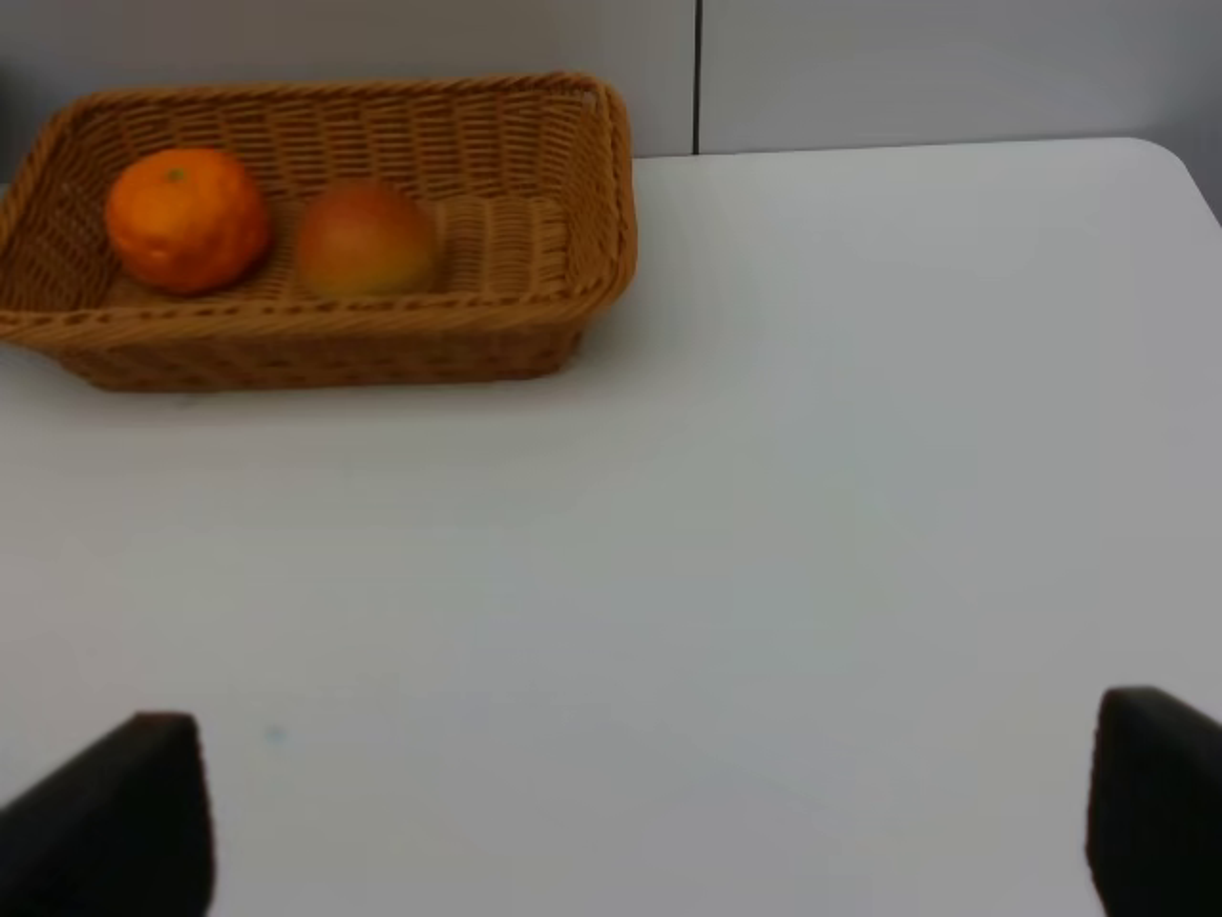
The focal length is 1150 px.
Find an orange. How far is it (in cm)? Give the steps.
Location: (188, 224)
Opposite edges: (113, 245), (260, 196)
Size in pixels = √((260 - 113)² + (245 - 196)²) = 155 px
Actual size ≈ 6.9 cm
Depth = focal length × actual size / size in pixels = 1150 × 6.9 / 155 = 51.2 cm
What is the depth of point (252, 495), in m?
0.484
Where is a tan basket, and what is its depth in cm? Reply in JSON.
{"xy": [520, 163], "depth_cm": 59.5}
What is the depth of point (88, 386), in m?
0.531
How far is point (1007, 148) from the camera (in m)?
0.636
